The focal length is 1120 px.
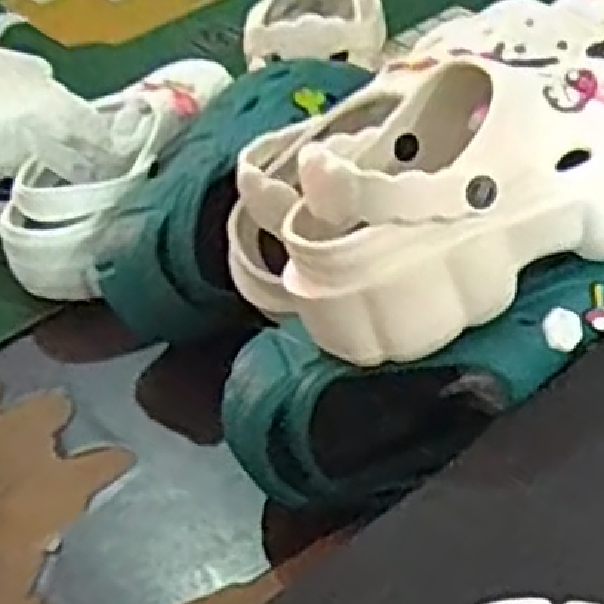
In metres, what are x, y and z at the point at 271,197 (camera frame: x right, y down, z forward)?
(-0.016, -0.059, 0.634)

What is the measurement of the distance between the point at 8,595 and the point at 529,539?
309mm

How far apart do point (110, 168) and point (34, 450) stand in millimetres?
209

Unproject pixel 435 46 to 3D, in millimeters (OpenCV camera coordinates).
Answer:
(85, -161, 700)

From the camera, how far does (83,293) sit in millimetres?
782

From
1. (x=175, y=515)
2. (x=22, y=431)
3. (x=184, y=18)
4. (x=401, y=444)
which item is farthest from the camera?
(x=184, y=18)

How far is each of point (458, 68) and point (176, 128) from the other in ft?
0.984

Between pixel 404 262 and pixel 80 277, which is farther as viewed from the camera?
pixel 80 277

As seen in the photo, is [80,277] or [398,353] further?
[80,277]

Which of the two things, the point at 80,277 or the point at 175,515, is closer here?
the point at 175,515

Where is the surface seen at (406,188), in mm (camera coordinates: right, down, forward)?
(49, -53, 522)

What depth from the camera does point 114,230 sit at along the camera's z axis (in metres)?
0.725

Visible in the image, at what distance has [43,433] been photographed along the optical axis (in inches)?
28.47

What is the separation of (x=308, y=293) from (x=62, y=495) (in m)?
0.226

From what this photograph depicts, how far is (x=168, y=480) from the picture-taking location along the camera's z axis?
67.9 centimetres

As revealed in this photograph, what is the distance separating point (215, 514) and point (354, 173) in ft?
0.771

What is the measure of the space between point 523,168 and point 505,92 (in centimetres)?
3.9

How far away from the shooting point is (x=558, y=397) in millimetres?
544

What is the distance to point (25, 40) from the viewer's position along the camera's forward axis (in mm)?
1114

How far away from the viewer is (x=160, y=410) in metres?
0.718

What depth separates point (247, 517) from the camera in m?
0.646

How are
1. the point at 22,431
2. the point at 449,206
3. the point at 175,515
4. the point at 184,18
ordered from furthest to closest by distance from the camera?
the point at 184,18 → the point at 22,431 → the point at 175,515 → the point at 449,206

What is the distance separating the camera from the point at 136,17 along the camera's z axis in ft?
3.858
